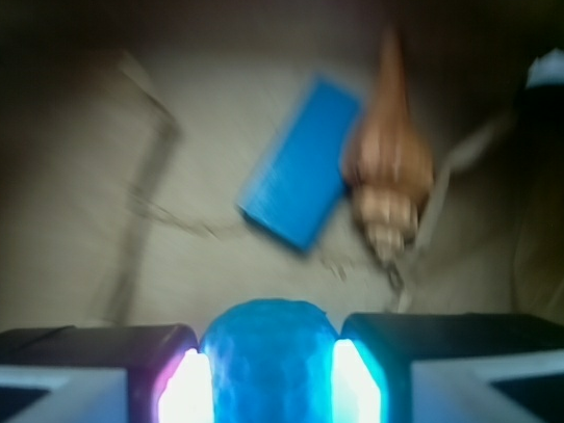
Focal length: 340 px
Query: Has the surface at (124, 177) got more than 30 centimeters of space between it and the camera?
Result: nope
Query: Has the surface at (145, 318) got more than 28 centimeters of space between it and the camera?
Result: nope
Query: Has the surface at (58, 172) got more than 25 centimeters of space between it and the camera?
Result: nope
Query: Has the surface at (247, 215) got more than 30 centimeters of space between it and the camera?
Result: nope
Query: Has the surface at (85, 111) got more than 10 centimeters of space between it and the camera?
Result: yep
